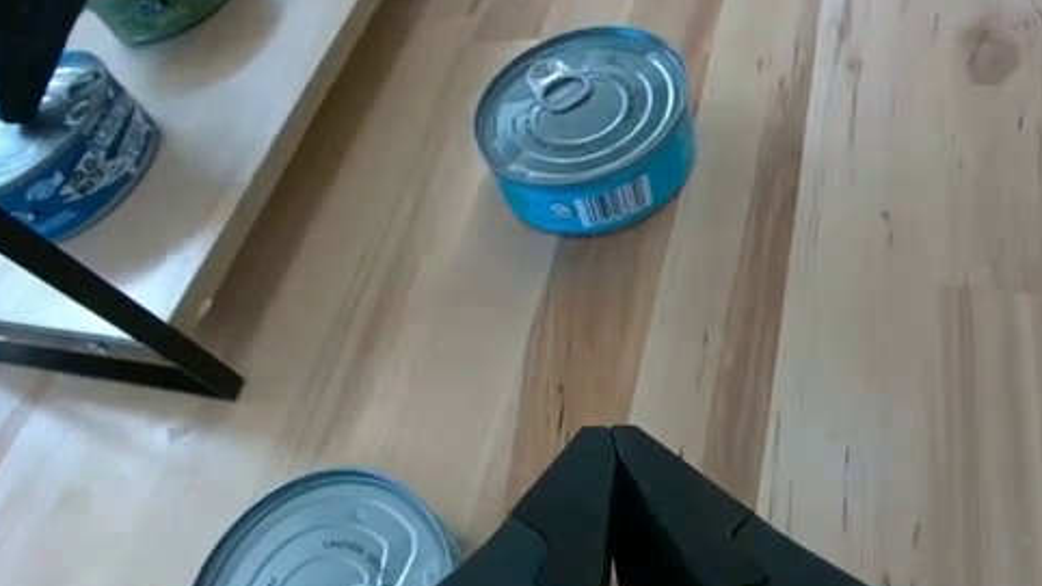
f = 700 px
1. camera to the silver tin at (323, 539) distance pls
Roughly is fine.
Roughly 21 cm.
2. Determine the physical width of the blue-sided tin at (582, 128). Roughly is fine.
Roughly 8 cm.
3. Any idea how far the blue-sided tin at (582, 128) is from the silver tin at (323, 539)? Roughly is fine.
Roughly 17 cm.
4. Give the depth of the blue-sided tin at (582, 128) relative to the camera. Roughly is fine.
Roughly 26 cm.
